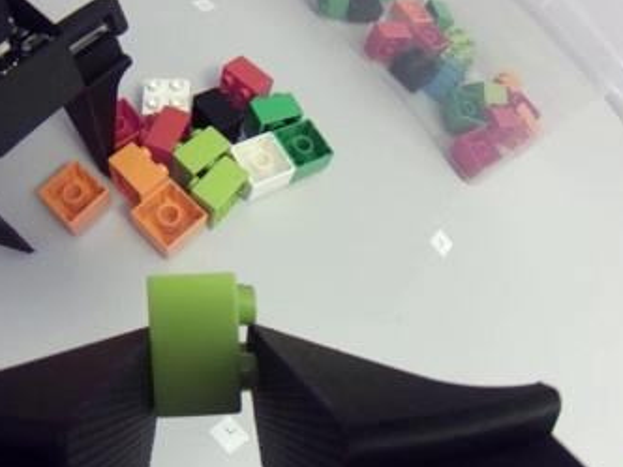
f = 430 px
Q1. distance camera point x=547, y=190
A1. I'd estimate 450 mm.

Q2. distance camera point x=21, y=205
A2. I'd estimate 285 mm.

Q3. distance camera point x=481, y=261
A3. I'd estimate 394 mm.

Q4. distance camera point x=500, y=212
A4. I'd estimate 423 mm.

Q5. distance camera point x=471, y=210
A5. I'd estimate 410 mm.

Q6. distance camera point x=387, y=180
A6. I'd estimate 390 mm.

